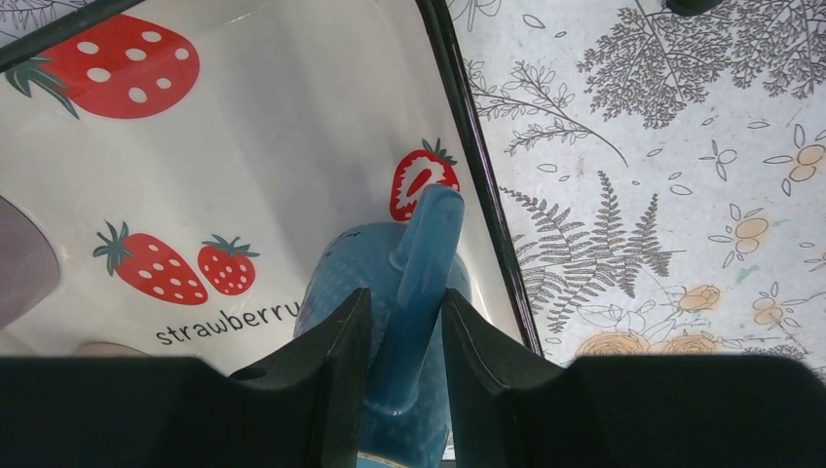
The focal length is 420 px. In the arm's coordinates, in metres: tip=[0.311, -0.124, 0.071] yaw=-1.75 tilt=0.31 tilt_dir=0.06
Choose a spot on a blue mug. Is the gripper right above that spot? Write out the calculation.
Blue mug: pixel (388, 257)
Where the gripper would land: (408, 291)
Error right in the image ~ -0.009 m
Error up in the image ~ 0.004 m
Image right, in the arm's axes = (cos(yaw), sin(yaw)) = (cos(-1.75), sin(-1.75)) = (-0.178, -0.984)
Image up, in the arm's axes = (-sin(yaw), cos(yaw)) = (0.984, -0.178)
Move = error right * image right + error up * image up = -0.009 * (-0.178, -0.984) + 0.004 * (0.984, -0.178) = (0.006, 0.008) m
New position = tip + move = (0.311, -0.124) + (0.006, 0.008) = (0.317, -0.116) m
Distance to move = sqrt(0.006**2 + 0.008**2) = 0.010 m
Lined up (within 0.02 m)? 0.010 < 0.02, so yes
